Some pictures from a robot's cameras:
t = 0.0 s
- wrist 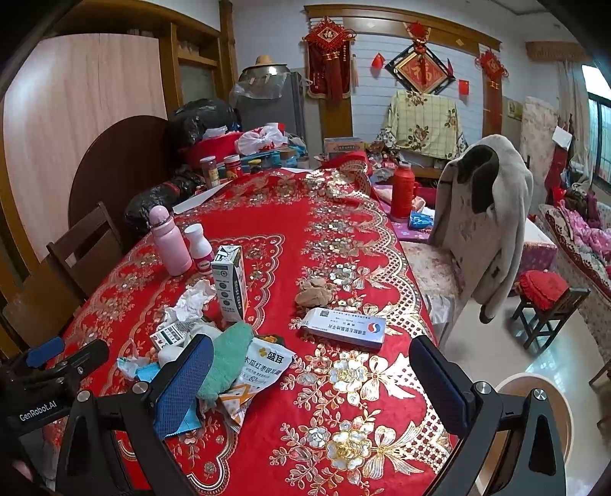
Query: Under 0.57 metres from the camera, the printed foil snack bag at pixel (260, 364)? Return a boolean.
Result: True
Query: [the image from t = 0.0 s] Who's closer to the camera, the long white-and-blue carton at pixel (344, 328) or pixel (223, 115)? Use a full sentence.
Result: Comparing how far the long white-and-blue carton at pixel (344, 328) and pixel (223, 115) are from the camera, the nearer is the long white-and-blue carton at pixel (344, 328).
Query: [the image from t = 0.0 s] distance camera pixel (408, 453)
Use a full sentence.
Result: Pixel (408, 453) lies at roughly 0.188 metres from the camera.
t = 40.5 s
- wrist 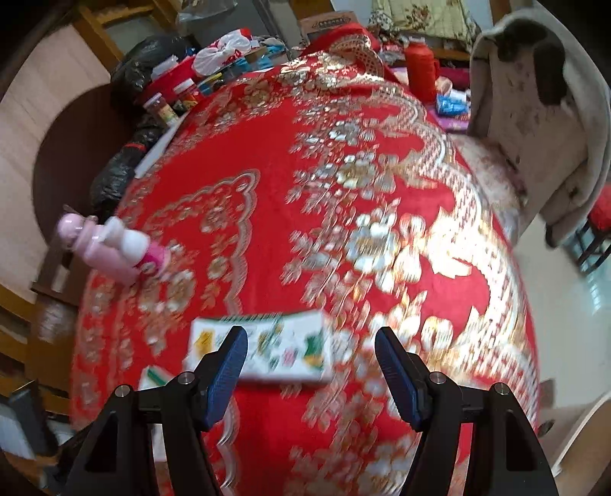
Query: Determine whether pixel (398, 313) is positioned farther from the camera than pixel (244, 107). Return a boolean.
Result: False
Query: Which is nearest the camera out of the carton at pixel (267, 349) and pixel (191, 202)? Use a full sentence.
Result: The nearer to the camera, of the carton at pixel (267, 349) and pixel (191, 202), is the carton at pixel (267, 349).
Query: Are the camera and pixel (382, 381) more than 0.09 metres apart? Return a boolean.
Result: True
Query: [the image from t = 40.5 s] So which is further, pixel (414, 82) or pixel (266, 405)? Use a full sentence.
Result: Given pixel (414, 82) and pixel (266, 405), the farther one from the lens is pixel (414, 82).
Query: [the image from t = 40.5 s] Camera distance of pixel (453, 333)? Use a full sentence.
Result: The range from the camera to pixel (453, 333) is 0.157 metres.
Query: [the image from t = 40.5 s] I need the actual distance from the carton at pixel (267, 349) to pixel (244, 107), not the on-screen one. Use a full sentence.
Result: Measured point to point, the carton at pixel (267, 349) and pixel (244, 107) are 0.582 metres apart.
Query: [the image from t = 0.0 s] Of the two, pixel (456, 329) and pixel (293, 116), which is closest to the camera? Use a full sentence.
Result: Pixel (456, 329) and pixel (293, 116) differ in depth, and the closer of them is pixel (456, 329).
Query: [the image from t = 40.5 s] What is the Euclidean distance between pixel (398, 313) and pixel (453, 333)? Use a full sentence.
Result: Pixel (398, 313) and pixel (453, 333) sit about 0.051 metres from each other.
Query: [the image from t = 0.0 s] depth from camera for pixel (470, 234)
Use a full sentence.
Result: The z-distance from the camera to pixel (470, 234) is 0.718 metres.
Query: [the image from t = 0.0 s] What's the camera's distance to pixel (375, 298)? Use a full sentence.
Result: The estimated depth of pixel (375, 298) from the camera is 0.392 metres.
